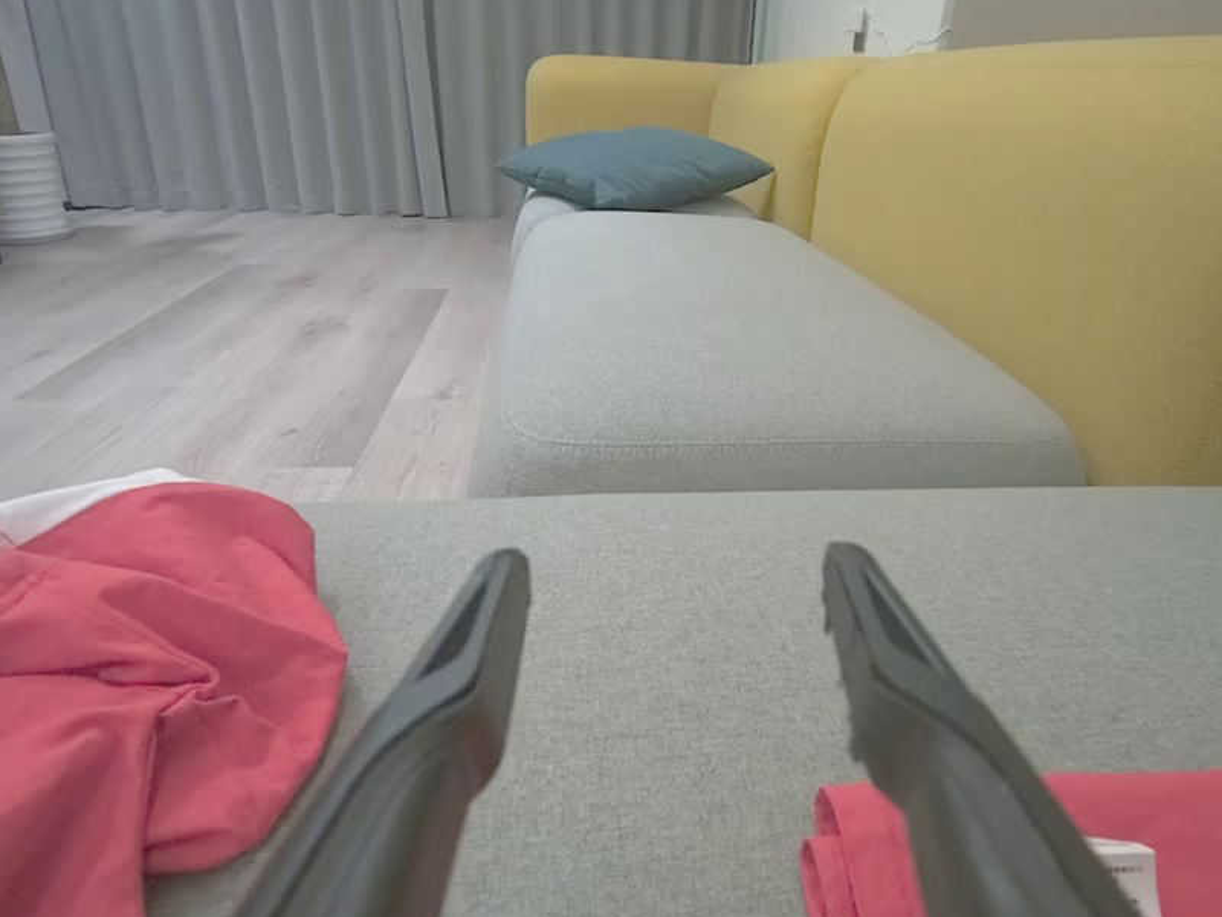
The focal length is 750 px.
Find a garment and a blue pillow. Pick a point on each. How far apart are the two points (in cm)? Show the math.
Garment: at (84, 757), depth ≈ 20.3 cm
Blue pillow: at (642, 168), depth ≈ 160.8 cm
Gap across the image ≈ 80.8 cm
Depth gap = 160.8 - 20.3 = 140.5 cm
Straight-line distance = sqrt(gap across the image^2 + depth gap^2) = sqrt(80.8^2 + 140.5^2) = 162.1 cm
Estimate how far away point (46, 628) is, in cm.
22.1
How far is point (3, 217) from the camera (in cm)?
236.9
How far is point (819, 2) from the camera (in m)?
2.42
